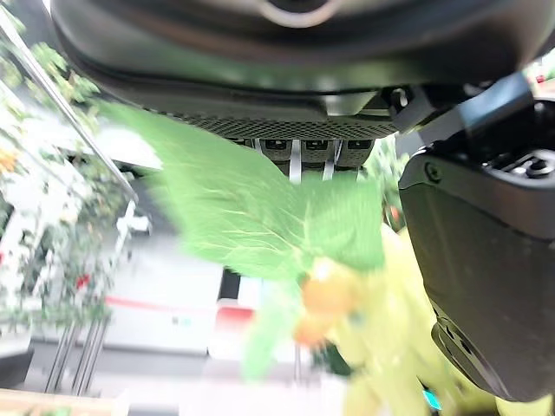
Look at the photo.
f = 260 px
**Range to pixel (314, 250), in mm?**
126

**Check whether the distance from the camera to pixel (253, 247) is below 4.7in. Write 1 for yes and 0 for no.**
1

